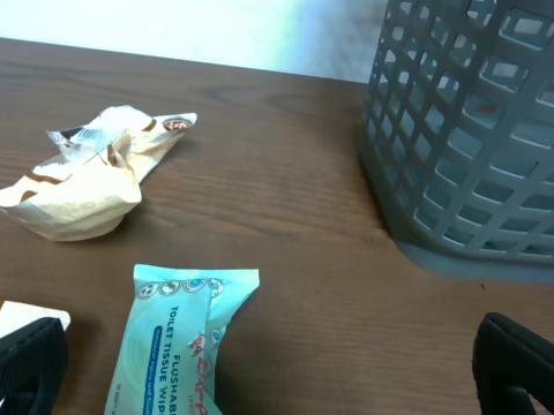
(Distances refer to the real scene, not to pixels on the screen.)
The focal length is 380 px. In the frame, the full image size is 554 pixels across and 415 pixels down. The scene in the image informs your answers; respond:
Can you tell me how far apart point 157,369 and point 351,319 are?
145mm

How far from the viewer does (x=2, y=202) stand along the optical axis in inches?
9.53

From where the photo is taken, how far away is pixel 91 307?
23.9cm

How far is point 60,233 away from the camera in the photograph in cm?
25.4

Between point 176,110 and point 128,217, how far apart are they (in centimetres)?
19.1

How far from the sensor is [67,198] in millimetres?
235

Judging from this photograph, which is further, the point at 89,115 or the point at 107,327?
the point at 89,115

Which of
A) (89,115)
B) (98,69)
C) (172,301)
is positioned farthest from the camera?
(98,69)

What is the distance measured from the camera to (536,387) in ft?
0.25

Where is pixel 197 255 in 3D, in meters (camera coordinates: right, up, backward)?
(-0.062, -0.037, -0.288)

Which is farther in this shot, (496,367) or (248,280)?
(248,280)

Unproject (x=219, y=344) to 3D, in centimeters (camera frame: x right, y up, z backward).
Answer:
(-3.7, -8.8, -23.8)

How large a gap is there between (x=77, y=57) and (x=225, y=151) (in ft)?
0.97

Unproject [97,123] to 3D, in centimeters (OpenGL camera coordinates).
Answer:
(-15.8, 7.3, -31.5)

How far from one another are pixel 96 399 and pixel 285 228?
0.19m

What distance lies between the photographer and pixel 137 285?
0.743 ft

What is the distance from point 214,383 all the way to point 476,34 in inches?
9.49

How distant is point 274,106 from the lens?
1.620 feet

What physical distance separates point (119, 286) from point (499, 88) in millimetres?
262

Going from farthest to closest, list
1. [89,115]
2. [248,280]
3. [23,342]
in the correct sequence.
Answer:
[89,115] → [248,280] → [23,342]

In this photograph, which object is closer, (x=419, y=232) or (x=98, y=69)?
(x=419, y=232)

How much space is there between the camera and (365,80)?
1.986ft

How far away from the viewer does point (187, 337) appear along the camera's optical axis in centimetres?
18.8
